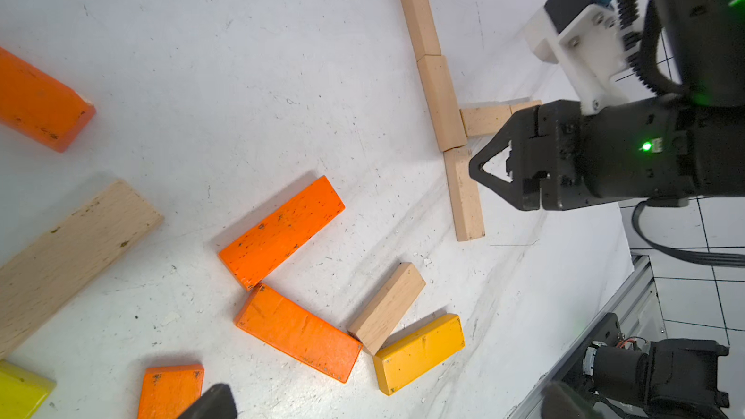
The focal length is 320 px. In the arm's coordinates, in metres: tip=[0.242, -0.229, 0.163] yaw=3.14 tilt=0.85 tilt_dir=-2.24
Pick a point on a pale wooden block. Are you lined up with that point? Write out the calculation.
Pale wooden block: pixel (11, 303)
Where the gripper would land if lowered vertically: (258, 332)
Offset right in the image ≈ -0.110 m
Offset up in the image ≈ 0.023 m
Image right, in the arm's axes = (cos(yaw), sin(yaw)) = (cos(3.14), sin(3.14)) = (-1.000, 0.002)
Image up, in the arm's axes = (-sin(yaw), cos(yaw)) = (-0.002, -1.000)
Move = offset right × image right + offset up × image up = -0.110 × (-1.000, 0.002) + 0.023 × (-0.002, -1.000) = (0.110, -0.023) m
Target = tip + move = (0.242, -0.229) + (0.110, -0.023) = (0.352, -0.252) m
Distance to move = √(0.110² + (-0.023)²) = 0.112 m
Lined up (within 0.02 m)? 0.112 ≥ 0.02, so no
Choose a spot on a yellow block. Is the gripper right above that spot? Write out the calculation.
Yellow block: pixel (414, 354)
Where the gripper would land if lowered vertically: (258, 332)
Offset right in the image ≈ 0.126 m
Offset up in the image ≈ -0.029 m
Image right, in the arm's axes = (cos(yaw), sin(yaw)) = (cos(3.14), sin(3.14)) = (-1.000, 0.002)
Image up, in the arm's axes = (-sin(yaw), cos(yaw)) = (-0.002, -1.000)
Move = offset right × image right + offset up × image up = 0.126 × (-1.000, 0.002) + (-0.029) × (-0.002, -1.000) = (-0.126, 0.029) m
Target = tip + move = (0.242, -0.229) + (-0.126, 0.029) = (0.116, -0.200) m
Distance to move = √((-0.126)² + 0.029²) = 0.129 m
Lined up (within 0.02 m)? 0.129 ≥ 0.02, so no
